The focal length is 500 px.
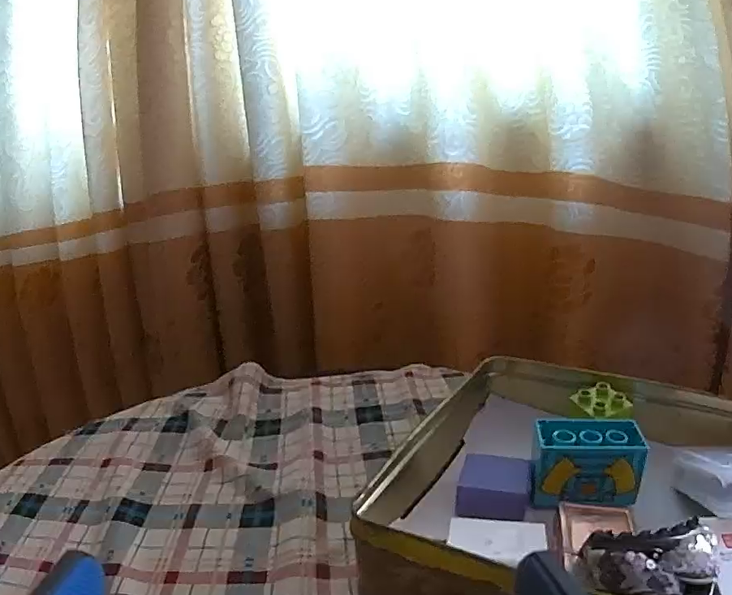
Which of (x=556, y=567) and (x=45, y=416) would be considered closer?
(x=556, y=567)

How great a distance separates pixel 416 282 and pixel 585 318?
0.694 feet

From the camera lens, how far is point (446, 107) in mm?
526

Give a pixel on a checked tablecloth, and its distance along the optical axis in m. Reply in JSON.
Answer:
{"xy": [241, 589], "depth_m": 0.207}

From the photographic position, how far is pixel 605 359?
1.804 feet

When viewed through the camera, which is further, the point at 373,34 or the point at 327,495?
the point at 373,34

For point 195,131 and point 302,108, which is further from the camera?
point 195,131

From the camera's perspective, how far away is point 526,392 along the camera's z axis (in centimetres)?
34.1

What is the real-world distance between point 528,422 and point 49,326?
870 mm

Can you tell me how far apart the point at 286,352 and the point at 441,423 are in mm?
412

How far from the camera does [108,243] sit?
2.314 ft

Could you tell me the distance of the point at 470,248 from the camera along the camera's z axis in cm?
55.5

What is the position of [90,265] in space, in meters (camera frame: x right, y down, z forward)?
(-0.455, -0.073, 0.746)

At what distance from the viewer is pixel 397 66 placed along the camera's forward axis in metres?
0.578

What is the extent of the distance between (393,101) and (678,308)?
424 millimetres

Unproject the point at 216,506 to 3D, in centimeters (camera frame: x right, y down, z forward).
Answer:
(-9.2, 12.7, 27.5)

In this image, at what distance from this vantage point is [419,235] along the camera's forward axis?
615 millimetres

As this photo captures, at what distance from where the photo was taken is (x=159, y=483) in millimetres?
295
